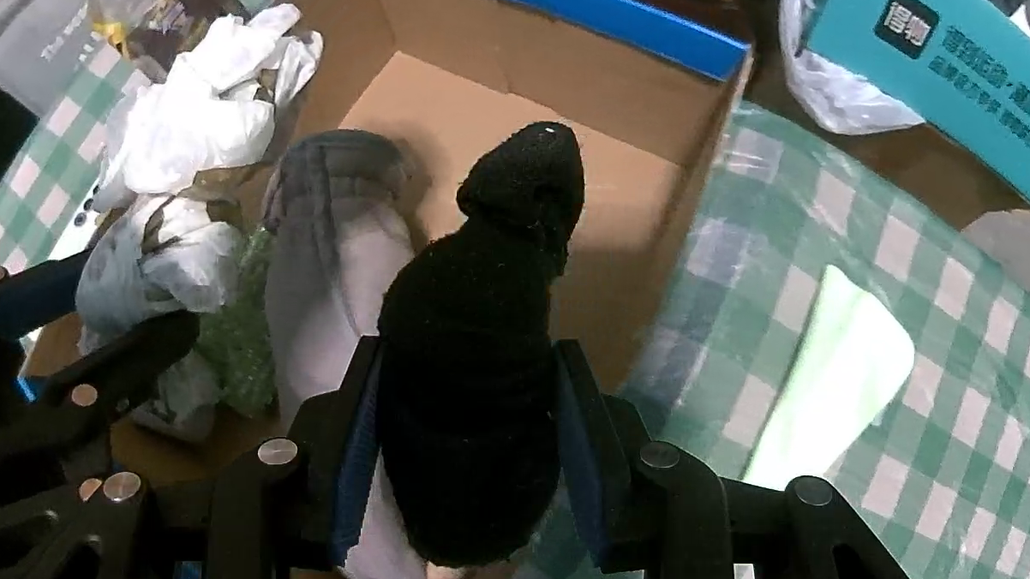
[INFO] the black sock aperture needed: 0.04 m
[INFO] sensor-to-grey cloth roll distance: 0.22 m
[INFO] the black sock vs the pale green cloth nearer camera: the black sock
